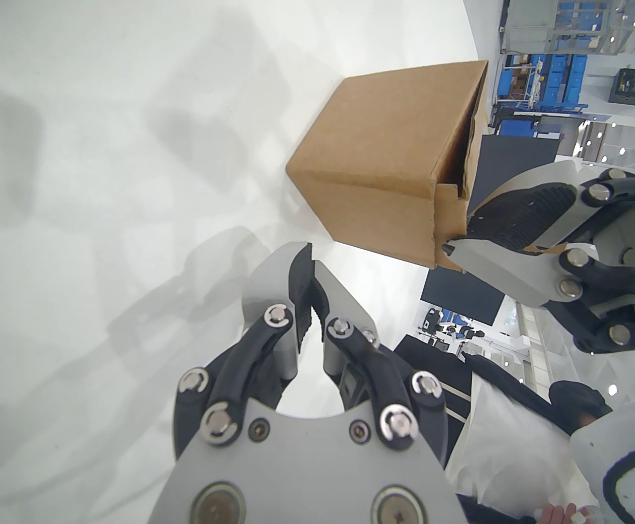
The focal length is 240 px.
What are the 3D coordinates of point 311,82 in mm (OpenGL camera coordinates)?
(1, 105, -132)

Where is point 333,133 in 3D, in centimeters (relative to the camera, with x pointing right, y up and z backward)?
(1.3, 7.2, -12.8)

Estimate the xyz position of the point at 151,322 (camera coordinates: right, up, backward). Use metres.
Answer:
(-0.068, -0.025, -0.100)

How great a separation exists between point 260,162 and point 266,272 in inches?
2.58

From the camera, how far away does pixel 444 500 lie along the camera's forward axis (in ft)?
0.155

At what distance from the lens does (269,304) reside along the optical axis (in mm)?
85

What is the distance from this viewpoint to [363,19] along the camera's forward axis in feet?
0.492

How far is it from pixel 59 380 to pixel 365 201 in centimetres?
14.6

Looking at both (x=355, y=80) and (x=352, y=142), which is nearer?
(x=352, y=142)

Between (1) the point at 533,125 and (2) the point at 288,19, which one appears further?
(1) the point at 533,125

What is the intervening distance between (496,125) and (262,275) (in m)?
7.598

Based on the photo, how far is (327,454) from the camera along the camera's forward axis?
0.054 m

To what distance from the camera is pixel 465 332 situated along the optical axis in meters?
6.332

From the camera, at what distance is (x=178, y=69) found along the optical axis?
82mm

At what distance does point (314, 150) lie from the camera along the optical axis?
0.422 ft

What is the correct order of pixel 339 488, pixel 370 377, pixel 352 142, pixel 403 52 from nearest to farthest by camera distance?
pixel 339 488, pixel 370 377, pixel 352 142, pixel 403 52

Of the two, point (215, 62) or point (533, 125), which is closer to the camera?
point (215, 62)

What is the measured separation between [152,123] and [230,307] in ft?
0.299

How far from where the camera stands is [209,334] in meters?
0.125

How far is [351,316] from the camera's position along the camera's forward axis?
92 mm

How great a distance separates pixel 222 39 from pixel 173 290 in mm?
106

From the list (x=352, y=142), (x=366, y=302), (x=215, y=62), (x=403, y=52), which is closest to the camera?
(x=215, y=62)

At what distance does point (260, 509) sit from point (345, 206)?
126mm
